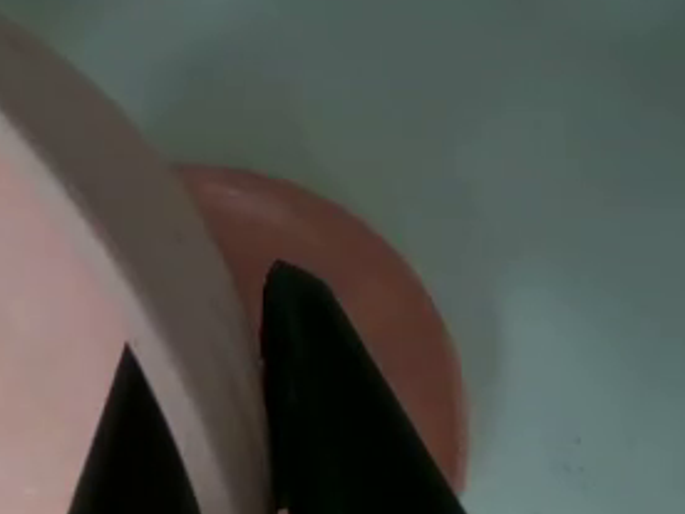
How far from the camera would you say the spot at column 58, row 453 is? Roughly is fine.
Roughly 15 centimetres.

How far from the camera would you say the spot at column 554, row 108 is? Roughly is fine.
Roughly 24 centimetres.

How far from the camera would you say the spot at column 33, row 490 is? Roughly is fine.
Roughly 15 centimetres.

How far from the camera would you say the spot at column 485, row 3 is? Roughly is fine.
Roughly 26 centimetres.

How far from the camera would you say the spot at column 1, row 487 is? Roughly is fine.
Roughly 15 centimetres.

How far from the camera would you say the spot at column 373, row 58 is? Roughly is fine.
Roughly 26 centimetres.

